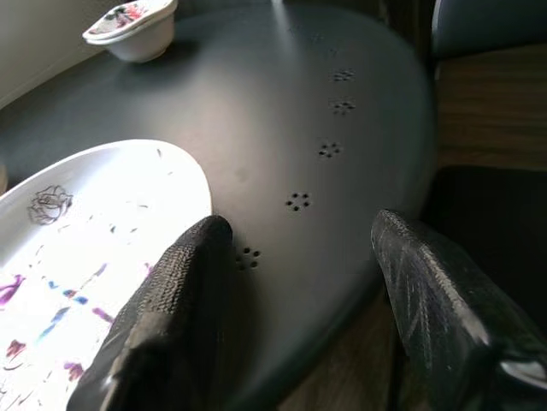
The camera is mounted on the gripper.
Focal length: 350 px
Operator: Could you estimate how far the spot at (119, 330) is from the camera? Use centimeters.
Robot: 6.1
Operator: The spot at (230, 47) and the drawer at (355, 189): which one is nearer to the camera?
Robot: Not in this picture.
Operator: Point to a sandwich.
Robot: Can't see any sandwich.
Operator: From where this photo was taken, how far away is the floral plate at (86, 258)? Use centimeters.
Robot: 23.3
